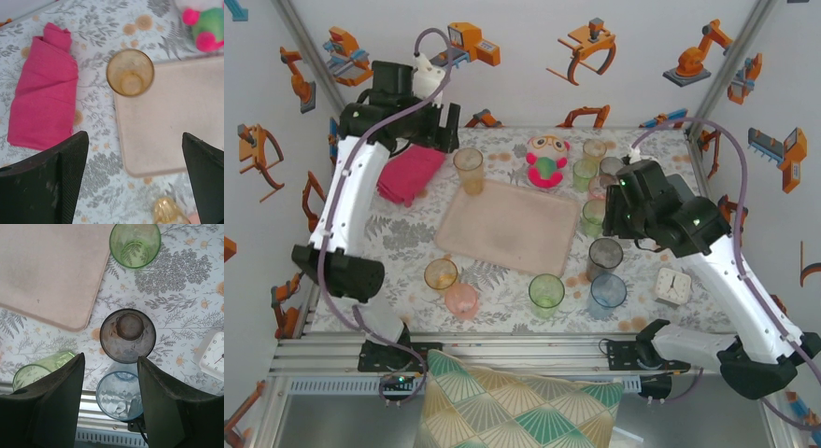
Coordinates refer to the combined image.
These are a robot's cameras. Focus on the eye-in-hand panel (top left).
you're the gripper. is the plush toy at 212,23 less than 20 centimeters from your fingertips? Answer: No
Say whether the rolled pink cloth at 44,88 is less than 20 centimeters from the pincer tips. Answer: No
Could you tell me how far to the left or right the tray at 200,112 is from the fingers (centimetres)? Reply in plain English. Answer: 16.4 centimeters to the right or so.
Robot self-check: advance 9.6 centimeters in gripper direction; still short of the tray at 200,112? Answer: Yes
